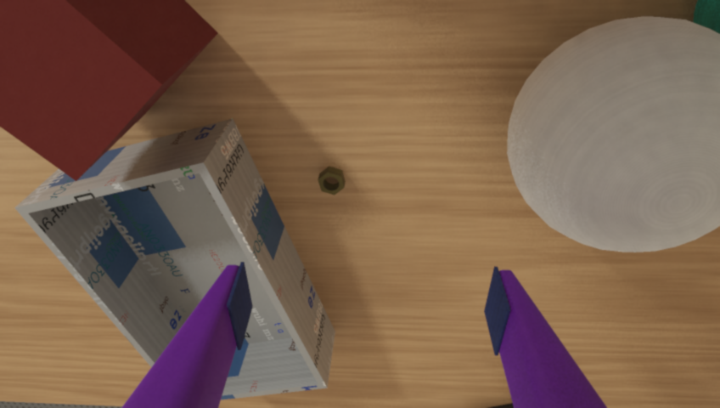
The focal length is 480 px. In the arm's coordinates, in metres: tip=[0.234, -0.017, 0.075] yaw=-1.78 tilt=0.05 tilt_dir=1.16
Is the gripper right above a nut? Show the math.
Nut: at (329, 186)
Where the gripper would land: (379, 144)
Gap right in the image ≈ -0.020 m
Gap up in the image ≈ -0.018 m
Image right, in the arm's axes = (cos(yaw), sin(yaw)) = (cos(-1.78), sin(-1.78)) = (-0.208, -0.978)
Image up, in the arm's axes = (-sin(yaw), cos(yaw)) = (0.978, -0.208)
Move = gap right · image right + gap up · image up = -0.020 · (-0.208, -0.978) + (-0.018) · (0.978, -0.208) = (-0.013, 0.023) m
Goal = tip + move = (0.234, -0.017) + (-0.013, 0.023) = (0.221, 0.006) m
Length of the move = √((-0.013)² + 0.023²) = 0.026 m
Lined up (within 0.02 m)? 0.026 ≥ 0.02, so no
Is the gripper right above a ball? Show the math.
Ball: at (623, 135)
Where the gripper would land: (379, 144)
Gap right in the image ≈ 0.058 m
Gap up in the image ≈ 0.038 m
Image right, in the arm's axes = (cos(yaw), sin(yaw)) = (cos(-1.78), sin(-1.78)) = (-0.208, -0.978)
Image up, in the arm's axes = (-sin(yaw), cos(yaw)) = (0.978, -0.208)
Move = gap right · image right + gap up · image up = 0.058 · (-0.208, -0.978) + 0.038 · (0.978, -0.208) = (0.025, -0.065) m
Goal = tip + move = (0.234, -0.017) + (0.025, -0.065) = (0.259, -0.082) m
Length of the move = √(0.025² + (-0.065)²) = 0.070 m
Lined up (within 0.02 m)? 0.070 ≥ 0.02, so no
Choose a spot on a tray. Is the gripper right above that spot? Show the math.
Tray: at (186, 250)
Where the gripper would land: (379, 144)
Gap right in the image ≈ -0.087 m
Gap up in the image ≈ -0.057 m
Image right, in the arm's axes = (cos(yaw), sin(yaw)) = (cos(-1.78), sin(-1.78)) = (-0.208, -0.978)
Image up, in the arm's axes = (-sin(yaw), cos(yaw)) = (0.978, -0.208)
Move = gap right · image right + gap up · image up = -0.087 · (-0.208, -0.978) + (-0.057) · (0.978, -0.208) = (-0.038, 0.097) m
Goal = tip + move = (0.234, -0.017) + (-0.038, 0.097) = (0.196, 0.080) m
Length of the move = √((-0.038)² + 0.097²) = 0.104 m
Lined up (within 0.02 m)? 0.104 ≥ 0.02, so no
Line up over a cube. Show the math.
Cube: at (89, 70)
Where the gripper would land: (379, 144)
Gap right in the image ≈ -0.075 m
Gap up in the image ≈ 0.044 m
Image right, in the arm's axes = (cos(yaw), sin(yaw)) = (cos(-1.78), sin(-1.78)) = (-0.208, -0.978)
Image up, in the arm's axes = (-sin(yaw), cos(yaw)) = (0.978, -0.208)
Move = gap right · image right + gap up · image up = -0.075 · (-0.208, -0.978) + 0.044 · (0.978, -0.208) = (0.059, 0.064) m
Goal = tip + move = (0.234, -0.017) + (0.059, 0.064) = (0.293, 0.047) m
Length of the move = √(0.059² + 0.064²) = 0.087 m
Lined up before the move (within 0.02 m)? 0.087 ≥ 0.02, so no
